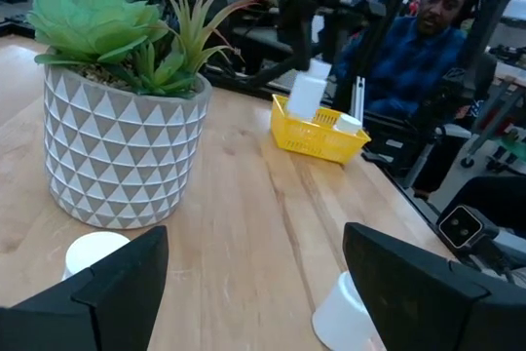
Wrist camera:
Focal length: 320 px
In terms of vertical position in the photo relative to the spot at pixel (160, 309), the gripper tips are further up.
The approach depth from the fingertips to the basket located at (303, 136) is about 15.6 in.
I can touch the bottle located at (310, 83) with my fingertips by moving 3.7 in to the right, 1.3 in up and 12.0 in forward.
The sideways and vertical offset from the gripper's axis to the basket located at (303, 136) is 4.4 in to the right and 2.1 in down.
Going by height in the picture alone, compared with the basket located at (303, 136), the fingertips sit lower.
